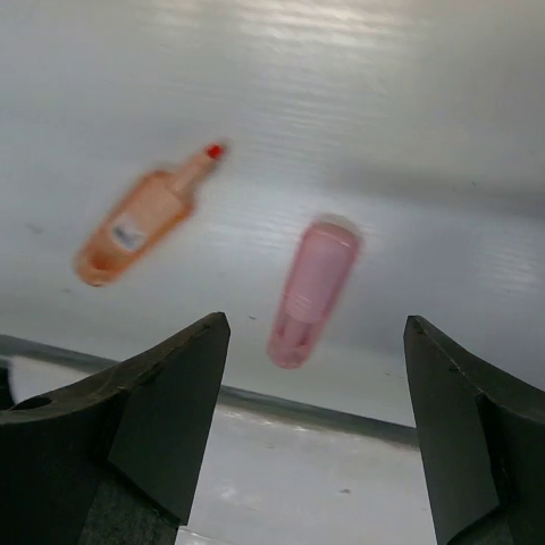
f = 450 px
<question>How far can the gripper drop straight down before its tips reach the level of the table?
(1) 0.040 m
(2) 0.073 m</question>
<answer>2</answer>
